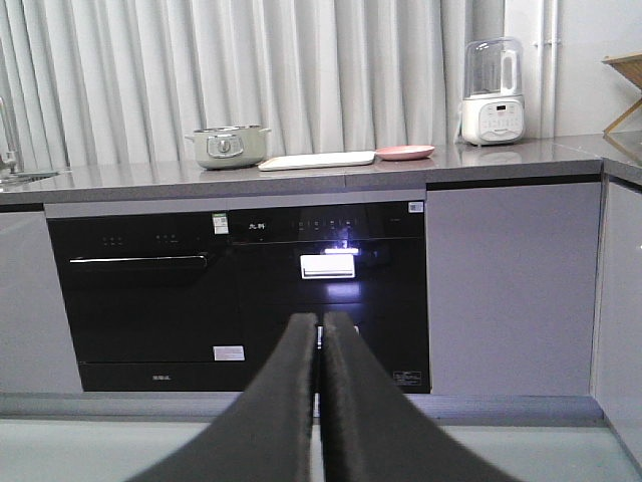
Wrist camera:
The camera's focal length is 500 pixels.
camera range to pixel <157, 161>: 2.2 meters
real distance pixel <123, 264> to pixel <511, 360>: 1.3 meters
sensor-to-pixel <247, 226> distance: 1.5 meters
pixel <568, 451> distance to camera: 1.5 meters
